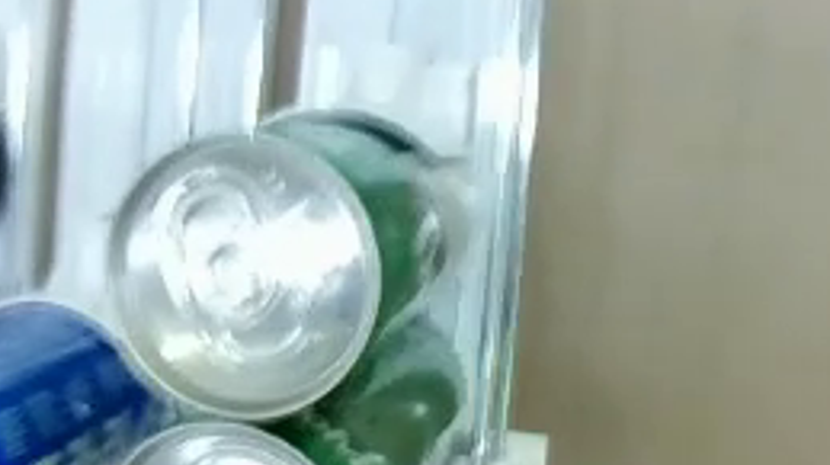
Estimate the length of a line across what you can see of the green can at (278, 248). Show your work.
Physical size ≈ 4.8 cm
Edge pixels: (179, 149), (370, 340)
Size in the image = √((370 - 179)² + (340 - 149)²) = 270 px
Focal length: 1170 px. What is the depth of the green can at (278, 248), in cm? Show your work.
Depth = focal length × physical size / size in the image = 1170 × 4.8 / 270 = 20.8 cm
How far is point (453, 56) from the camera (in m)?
0.32
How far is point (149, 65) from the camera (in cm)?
33.3
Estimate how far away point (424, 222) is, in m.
0.25
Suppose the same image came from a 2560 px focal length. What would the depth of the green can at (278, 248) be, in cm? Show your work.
Depth = focal length × physical size / size in the image = 2560 × 4.8 / 270 = 45.5 cm
